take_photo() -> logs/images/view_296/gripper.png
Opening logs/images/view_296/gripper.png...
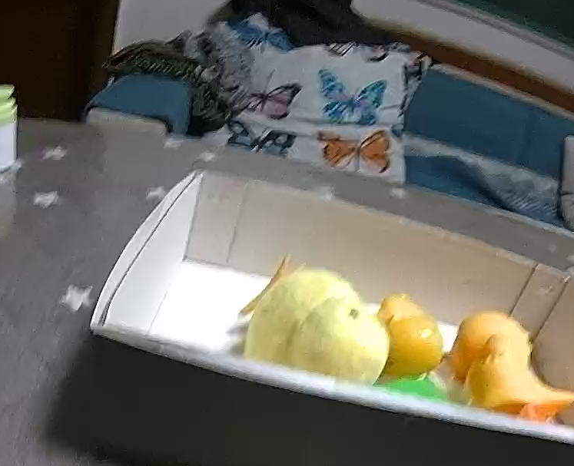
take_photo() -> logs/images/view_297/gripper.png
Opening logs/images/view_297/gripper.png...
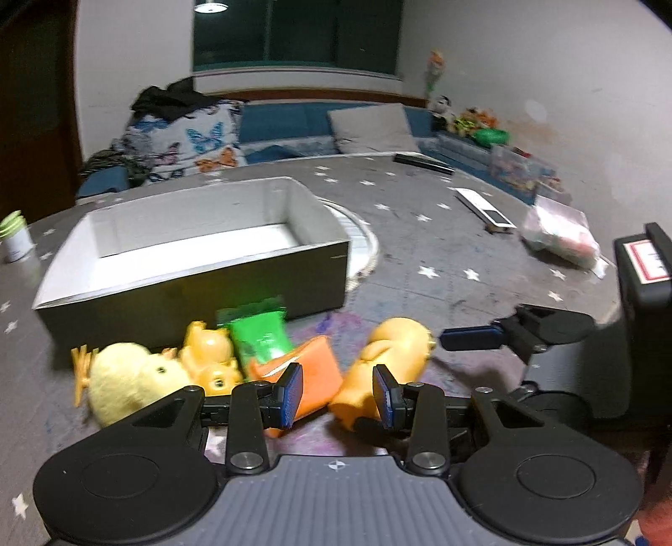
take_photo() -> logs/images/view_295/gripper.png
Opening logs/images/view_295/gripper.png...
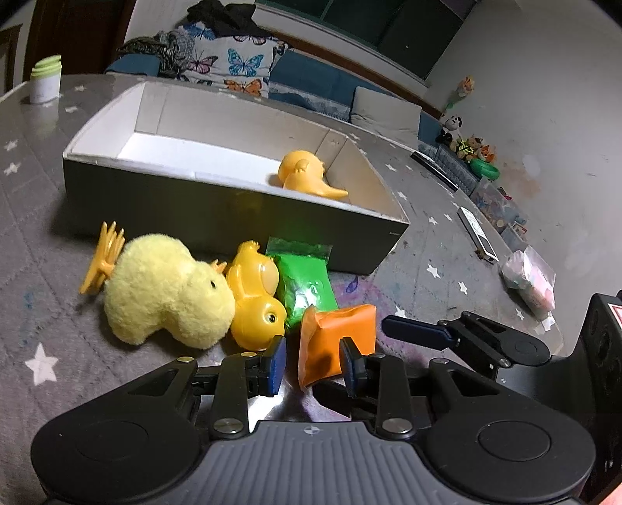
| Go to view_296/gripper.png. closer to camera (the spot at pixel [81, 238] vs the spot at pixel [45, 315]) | spot at pixel [45, 315] |
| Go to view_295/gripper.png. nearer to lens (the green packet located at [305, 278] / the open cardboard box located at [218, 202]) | open cardboard box |
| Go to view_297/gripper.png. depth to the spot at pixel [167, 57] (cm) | 127.4 |
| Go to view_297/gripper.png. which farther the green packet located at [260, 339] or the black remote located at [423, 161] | black remote |
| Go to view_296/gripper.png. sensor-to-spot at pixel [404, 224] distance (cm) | 38.2 |
